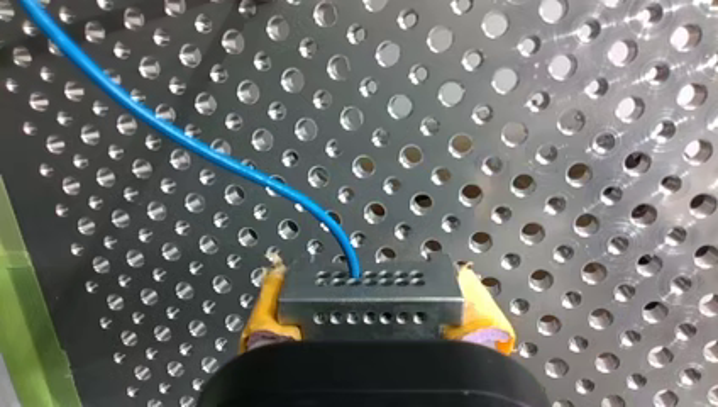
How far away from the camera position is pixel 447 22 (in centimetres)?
18.8

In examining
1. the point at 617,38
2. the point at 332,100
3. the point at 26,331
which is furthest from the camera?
the point at 26,331

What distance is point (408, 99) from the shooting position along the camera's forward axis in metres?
0.198

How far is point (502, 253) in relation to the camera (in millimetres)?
208

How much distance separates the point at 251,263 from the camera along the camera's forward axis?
23.3cm

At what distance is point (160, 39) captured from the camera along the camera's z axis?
21.3cm

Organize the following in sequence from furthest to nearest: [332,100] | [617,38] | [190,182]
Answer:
1. [190,182]
2. [332,100]
3. [617,38]

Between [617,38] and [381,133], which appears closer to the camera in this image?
[617,38]

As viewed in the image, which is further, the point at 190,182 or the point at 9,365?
the point at 9,365

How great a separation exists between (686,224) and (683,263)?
0.051ft

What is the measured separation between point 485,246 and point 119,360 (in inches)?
7.70

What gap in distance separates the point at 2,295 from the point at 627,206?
0.992ft

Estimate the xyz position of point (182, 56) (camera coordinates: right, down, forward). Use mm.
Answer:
(-74, -67, 212)

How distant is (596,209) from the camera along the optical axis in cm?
19.6

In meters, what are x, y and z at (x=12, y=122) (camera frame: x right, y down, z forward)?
(-0.162, -0.044, 0.238)

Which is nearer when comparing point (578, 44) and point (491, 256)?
point (578, 44)

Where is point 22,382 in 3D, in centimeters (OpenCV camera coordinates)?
(-18.8, 9.1, 28.4)

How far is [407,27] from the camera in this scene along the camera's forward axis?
0.191 m

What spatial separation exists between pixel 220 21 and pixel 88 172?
3.77 inches

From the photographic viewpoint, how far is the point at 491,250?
0.208 meters

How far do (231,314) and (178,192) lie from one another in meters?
0.062

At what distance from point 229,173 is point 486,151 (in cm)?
10.9

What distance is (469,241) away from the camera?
0.686 ft
